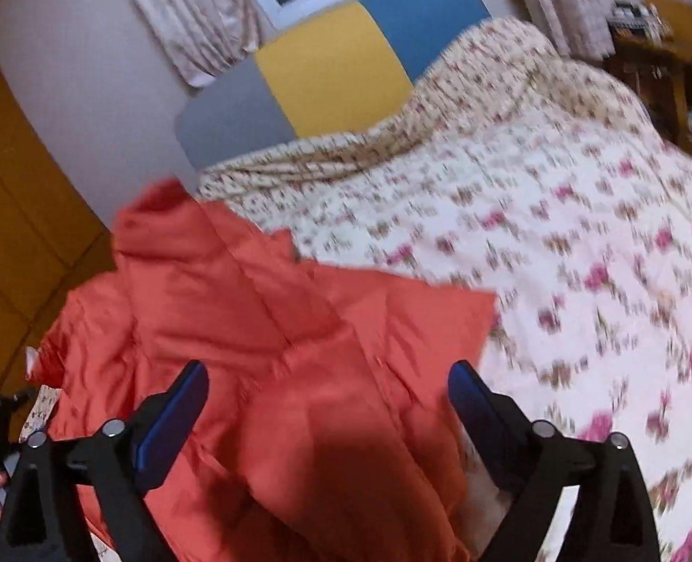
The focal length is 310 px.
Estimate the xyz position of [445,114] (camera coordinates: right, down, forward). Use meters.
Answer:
(0.293, -0.477, 0.777)

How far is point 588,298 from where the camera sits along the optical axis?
0.186m

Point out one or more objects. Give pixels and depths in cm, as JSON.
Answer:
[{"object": "quilt", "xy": [580, 255], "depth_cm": 21.3}]

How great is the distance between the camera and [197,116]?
2.827 feet

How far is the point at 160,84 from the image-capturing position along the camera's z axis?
0.971 meters

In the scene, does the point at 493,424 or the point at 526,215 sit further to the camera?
the point at 526,215

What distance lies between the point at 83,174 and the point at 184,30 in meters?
1.056

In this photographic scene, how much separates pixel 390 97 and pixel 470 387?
89.1 cm

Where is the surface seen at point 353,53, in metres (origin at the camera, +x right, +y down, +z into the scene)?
(0.034, -0.658, 0.731)

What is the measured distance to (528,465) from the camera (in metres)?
0.061

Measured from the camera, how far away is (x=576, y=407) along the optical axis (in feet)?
0.473

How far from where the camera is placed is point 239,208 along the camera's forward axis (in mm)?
934

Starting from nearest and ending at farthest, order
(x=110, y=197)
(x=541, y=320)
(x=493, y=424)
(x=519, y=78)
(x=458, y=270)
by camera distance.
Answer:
(x=493, y=424) → (x=541, y=320) → (x=458, y=270) → (x=519, y=78) → (x=110, y=197)

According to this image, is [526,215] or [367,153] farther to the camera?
[367,153]

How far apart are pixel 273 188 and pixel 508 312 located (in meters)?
0.848

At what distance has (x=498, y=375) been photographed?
18.9cm

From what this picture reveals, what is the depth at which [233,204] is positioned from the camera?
37.11 inches

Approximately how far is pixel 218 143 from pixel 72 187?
123.2 centimetres
